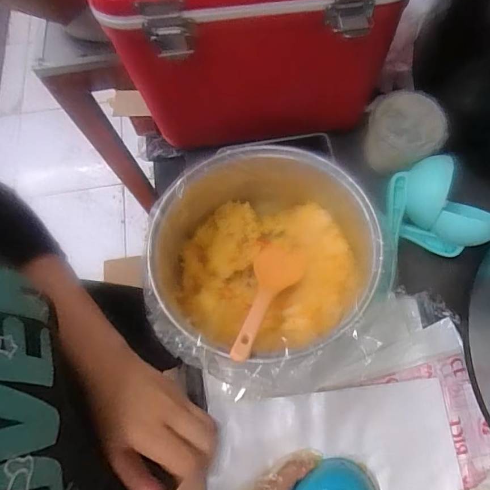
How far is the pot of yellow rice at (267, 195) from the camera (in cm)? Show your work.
Edge pixels: (147, 248), (383, 248)
Physical size ≈ 26.7 cm
Apparent size = 383 − 147 = 236 px
Focal length ≈ 400 px
Depth = focal length × physical size ÷ apparent size = 400 × 26.7 ÷ 236 = 45.3 cm
